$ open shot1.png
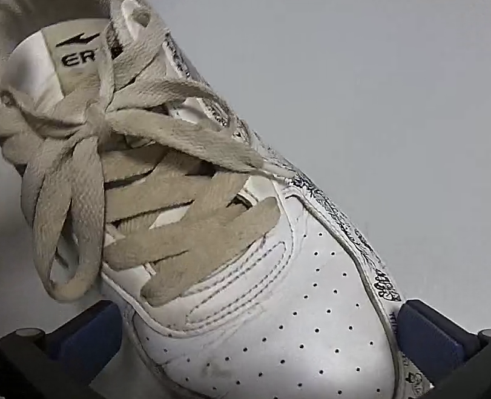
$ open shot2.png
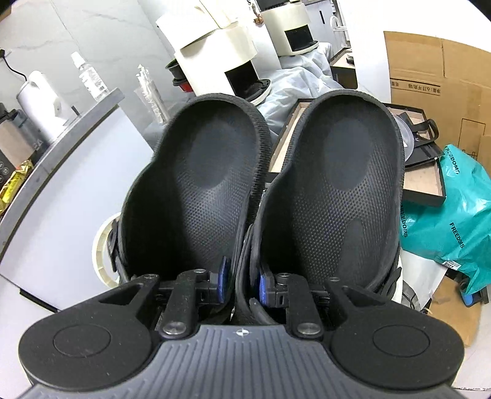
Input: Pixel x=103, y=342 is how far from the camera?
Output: ~44 mm
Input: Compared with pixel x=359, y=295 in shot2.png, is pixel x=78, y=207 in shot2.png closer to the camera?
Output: no
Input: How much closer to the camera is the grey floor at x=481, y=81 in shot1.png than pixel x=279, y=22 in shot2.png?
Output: 471 mm
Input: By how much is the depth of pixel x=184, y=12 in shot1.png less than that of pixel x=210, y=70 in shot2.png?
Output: 221 mm
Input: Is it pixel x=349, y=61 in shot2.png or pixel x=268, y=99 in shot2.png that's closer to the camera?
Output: pixel x=268, y=99 in shot2.png
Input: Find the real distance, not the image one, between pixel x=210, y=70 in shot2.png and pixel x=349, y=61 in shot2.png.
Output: ~703 mm
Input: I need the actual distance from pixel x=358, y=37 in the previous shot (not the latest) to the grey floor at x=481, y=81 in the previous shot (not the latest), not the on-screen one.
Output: ~81 mm
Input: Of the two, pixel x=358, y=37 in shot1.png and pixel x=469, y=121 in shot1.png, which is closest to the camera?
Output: pixel x=469, y=121 in shot1.png
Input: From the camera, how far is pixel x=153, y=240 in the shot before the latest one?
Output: ~133 mm
